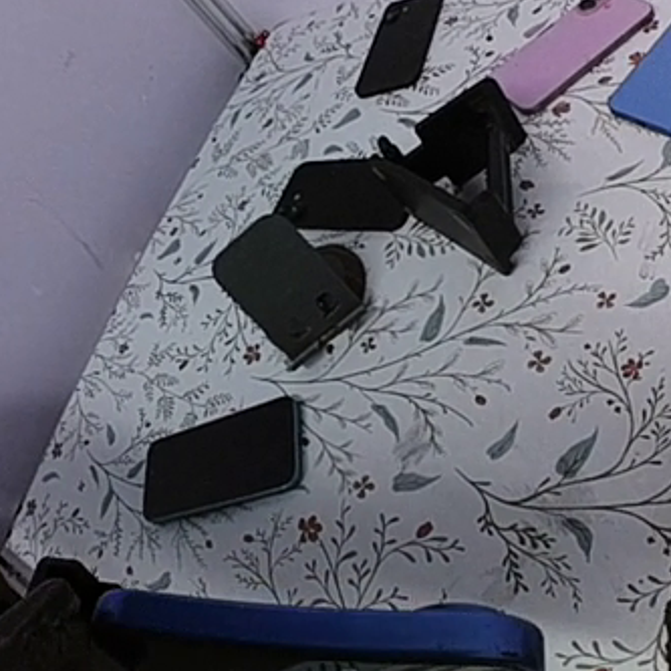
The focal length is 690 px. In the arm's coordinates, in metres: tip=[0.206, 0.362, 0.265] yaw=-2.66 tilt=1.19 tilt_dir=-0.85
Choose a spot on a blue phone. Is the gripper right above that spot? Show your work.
Blue phone: at (667, 93)
Spot straight below the gripper: (375, 621)
Error right in the picture: about 0.102 m
Error up in the picture: about 0.355 m
Picture right, in the arm's axes = (cos(yaw), sin(yaw)) = (cos(-2.66), sin(-2.66)) = (-0.886, -0.463)
Picture up, in the arm's axes = (-sin(yaw), cos(yaw)) = (0.463, -0.886)
Move = error right * picture right + error up * picture up = 0.102 * (-0.886, -0.463) + 0.355 * (0.463, -0.886) = (0.074, -0.362) m
Goal = tip + move = (0.206, 0.362) + (0.074, -0.362) = (0.280, 0.000) m
Length of the move = sqrt(0.074^2 + (-0.362)^2) = 0.369 m
Lined up (within 0.02 m)? 0.369 >= 0.02, so no
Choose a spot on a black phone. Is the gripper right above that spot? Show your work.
Black phone: at (240, 456)
Spot straight below the gripper: (375, 621)
Error right in the picture: about -0.256 m
Error up in the picture: about 0.180 m
Picture right, in the arm's axes = (cos(yaw), sin(yaw)) = (cos(-2.66), sin(-2.66)) = (-0.886, -0.463)
Picture up, in the arm's axes = (-sin(yaw), cos(yaw)) = (0.463, -0.886)
Move = error right * picture right + error up * picture up = -0.256 * (-0.886, -0.463) + 0.180 * (0.463, -0.886) = (0.310, -0.041) m
Goal = tip + move = (0.206, 0.362) + (0.310, -0.041) = (0.516, 0.321) m
Length of the move = sqrt(0.310^2 + (-0.041)^2) = 0.313 m
Lined up (within 0.02 m)? 0.313 >= 0.02, so no
